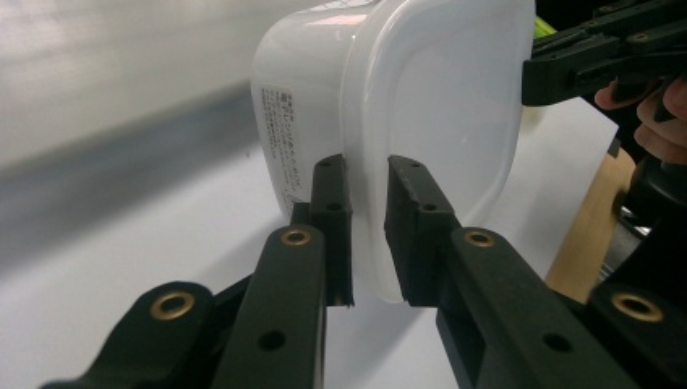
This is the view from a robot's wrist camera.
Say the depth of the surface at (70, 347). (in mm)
142 mm
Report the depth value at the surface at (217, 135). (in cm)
22.7 cm
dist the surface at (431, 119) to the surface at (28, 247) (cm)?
18.8 cm
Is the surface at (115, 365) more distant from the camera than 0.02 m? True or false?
true
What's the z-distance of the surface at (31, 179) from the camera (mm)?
173 mm
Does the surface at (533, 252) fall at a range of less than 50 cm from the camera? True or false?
true
